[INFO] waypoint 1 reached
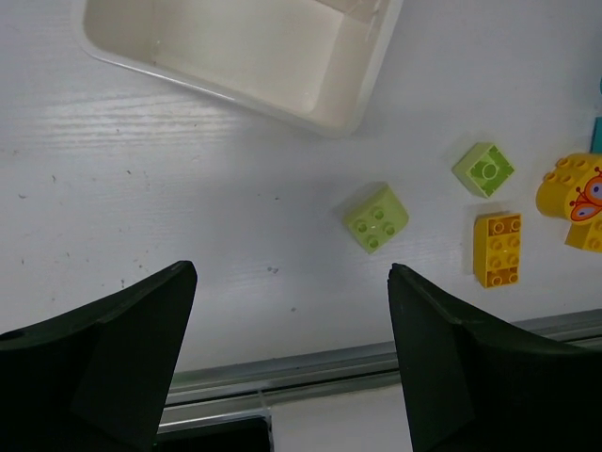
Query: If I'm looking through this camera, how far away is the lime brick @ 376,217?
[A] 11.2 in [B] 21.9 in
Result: [A]
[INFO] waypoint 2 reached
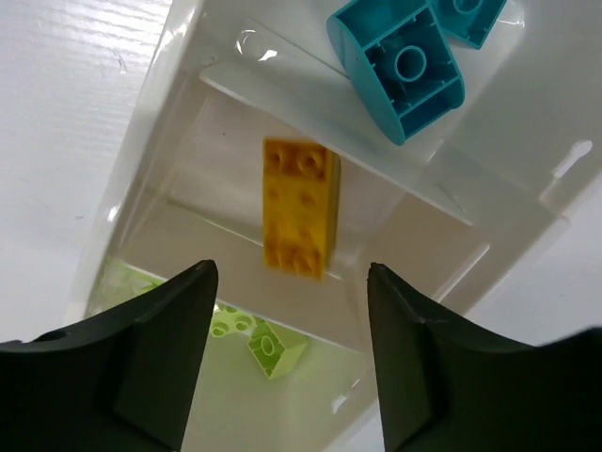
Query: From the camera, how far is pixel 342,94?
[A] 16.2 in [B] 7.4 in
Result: [B]
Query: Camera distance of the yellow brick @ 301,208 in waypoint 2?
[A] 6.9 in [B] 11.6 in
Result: [A]
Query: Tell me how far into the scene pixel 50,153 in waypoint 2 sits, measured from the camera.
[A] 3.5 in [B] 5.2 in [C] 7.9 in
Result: [C]
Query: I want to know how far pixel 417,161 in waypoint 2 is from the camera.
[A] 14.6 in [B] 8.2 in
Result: [B]
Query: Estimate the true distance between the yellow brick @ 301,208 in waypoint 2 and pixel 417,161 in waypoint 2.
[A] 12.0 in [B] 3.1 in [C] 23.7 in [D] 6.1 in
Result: [B]
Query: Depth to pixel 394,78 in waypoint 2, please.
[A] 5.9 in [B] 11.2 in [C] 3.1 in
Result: [A]
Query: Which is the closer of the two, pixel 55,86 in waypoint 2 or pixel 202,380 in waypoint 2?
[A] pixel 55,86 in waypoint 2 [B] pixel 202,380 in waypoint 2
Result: [A]
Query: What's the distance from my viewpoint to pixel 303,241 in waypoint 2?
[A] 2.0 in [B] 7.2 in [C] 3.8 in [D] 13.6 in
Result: [B]
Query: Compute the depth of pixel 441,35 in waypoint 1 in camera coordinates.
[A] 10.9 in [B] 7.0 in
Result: [A]
